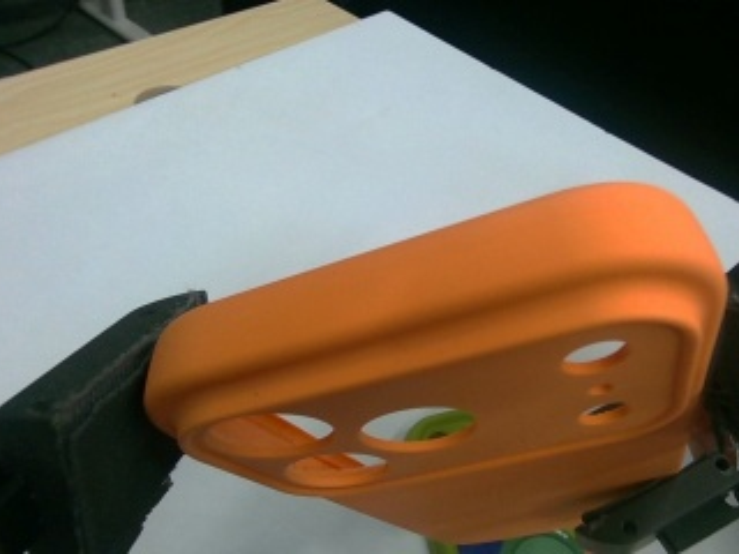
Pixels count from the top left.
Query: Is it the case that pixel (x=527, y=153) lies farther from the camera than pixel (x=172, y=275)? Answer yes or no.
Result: Yes
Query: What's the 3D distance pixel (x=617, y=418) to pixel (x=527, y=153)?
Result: I get 32.5 centimetres.
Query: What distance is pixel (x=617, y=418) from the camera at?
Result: It's roughly 9.1 centimetres from the lens.
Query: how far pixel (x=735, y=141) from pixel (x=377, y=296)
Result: About 74.8 centimetres.
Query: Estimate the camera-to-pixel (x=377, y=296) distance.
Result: It's 6.1 centimetres away.
